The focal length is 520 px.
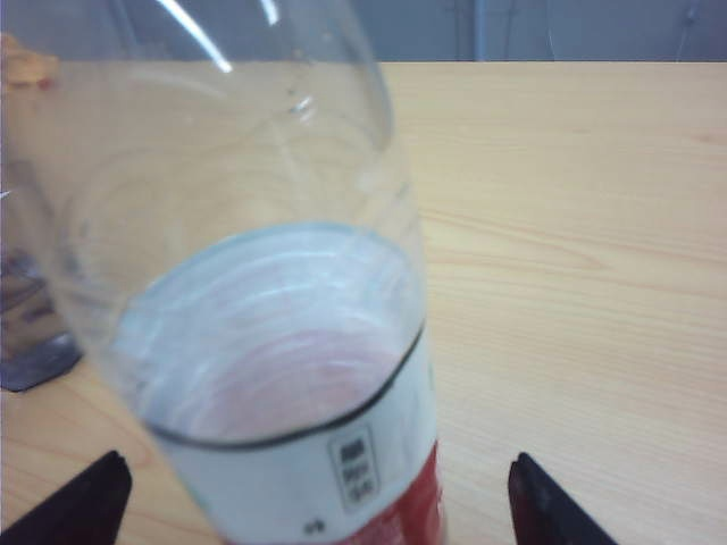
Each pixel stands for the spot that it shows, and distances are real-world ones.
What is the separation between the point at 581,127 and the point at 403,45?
1566 mm

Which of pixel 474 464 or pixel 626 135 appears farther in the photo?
pixel 626 135

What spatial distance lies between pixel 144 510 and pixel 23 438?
8.8 centimetres

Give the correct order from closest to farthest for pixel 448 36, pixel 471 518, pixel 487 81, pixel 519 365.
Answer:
pixel 471 518 → pixel 519 365 → pixel 487 81 → pixel 448 36

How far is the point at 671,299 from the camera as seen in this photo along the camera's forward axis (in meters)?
0.274

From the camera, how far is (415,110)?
0.537 m

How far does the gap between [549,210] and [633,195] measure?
0.059m

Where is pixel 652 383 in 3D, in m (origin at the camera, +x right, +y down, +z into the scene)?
(0.127, 0.051, 0.234)

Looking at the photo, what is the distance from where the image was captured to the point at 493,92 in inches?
21.69

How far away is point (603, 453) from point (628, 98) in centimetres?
39.8

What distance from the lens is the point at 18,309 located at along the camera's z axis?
0.861 feet

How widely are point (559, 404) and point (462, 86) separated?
1.427ft

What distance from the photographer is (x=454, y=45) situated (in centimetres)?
178.8

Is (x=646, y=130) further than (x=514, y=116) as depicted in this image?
No

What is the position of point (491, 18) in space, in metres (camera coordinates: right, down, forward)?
(0.395, -0.822, 1.692)

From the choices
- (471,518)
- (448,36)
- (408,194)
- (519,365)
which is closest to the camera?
(471,518)

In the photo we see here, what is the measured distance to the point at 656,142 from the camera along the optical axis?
415 millimetres

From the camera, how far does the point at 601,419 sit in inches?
8.77

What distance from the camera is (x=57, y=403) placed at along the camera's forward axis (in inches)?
10.68

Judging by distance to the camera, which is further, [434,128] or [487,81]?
[487,81]

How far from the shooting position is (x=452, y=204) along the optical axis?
0.380m

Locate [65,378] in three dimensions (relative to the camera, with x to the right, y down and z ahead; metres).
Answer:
(-0.168, 0.059, 0.286)

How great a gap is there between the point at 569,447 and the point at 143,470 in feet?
0.606
